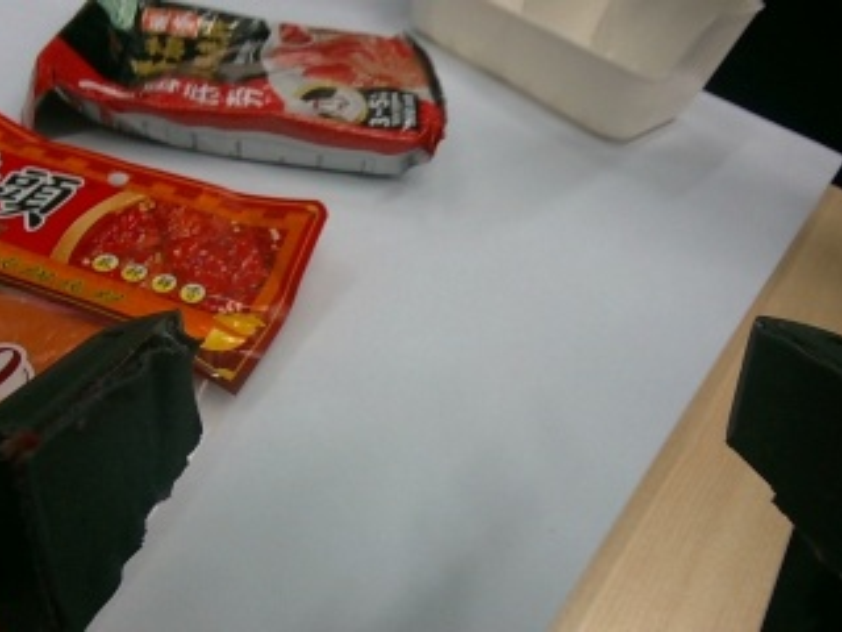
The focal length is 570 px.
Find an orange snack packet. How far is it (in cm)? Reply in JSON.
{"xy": [48, 251], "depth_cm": 20.5}
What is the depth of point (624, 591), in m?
0.19
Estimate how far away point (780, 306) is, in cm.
33.2
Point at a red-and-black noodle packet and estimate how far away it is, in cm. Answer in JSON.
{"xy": [259, 80], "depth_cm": 29.3}
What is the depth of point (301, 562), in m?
0.16
